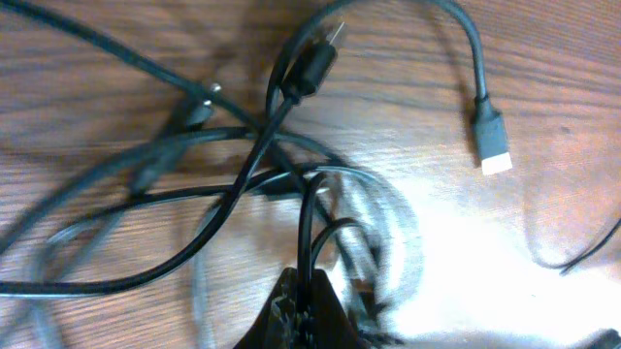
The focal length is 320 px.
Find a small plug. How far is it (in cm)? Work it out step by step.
Location: (490, 132)
Endpoints: (476, 138), (505, 132)
Apparent span = sqrt((505 - 476)^2 + (138 - 132)^2) = 30 px
Physical span ≈ 1.7 cm
Distance from the camera = focal length * physical span / apparent span = 320 * 1.7 / 30 = 18.1 cm
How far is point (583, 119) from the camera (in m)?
0.229
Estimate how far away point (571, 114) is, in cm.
21.8
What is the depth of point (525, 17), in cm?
16.3
